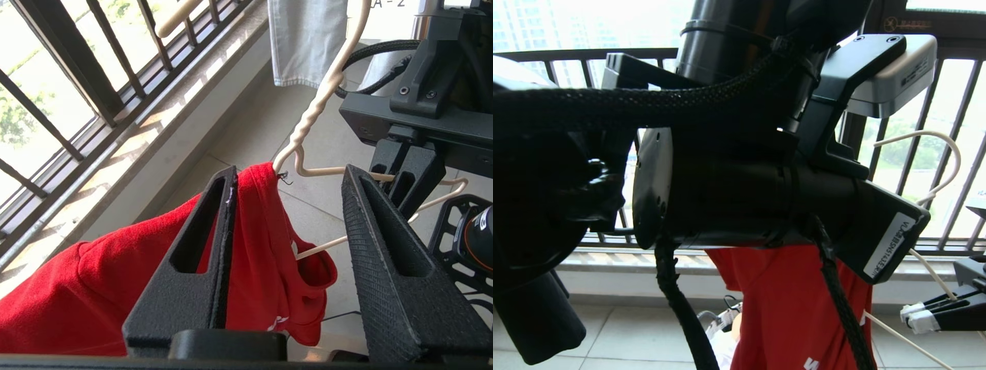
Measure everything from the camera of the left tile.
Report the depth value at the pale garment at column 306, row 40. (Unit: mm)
761 millimeters.
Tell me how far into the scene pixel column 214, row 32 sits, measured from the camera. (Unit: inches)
46.4 inches.
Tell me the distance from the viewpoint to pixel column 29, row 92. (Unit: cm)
81.1 centimeters.
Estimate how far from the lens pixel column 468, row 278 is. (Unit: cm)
47.5 centimeters.
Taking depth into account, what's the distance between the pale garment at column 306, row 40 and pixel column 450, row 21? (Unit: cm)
63.6 centimeters.
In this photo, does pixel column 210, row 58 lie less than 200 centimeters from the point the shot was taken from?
Yep.
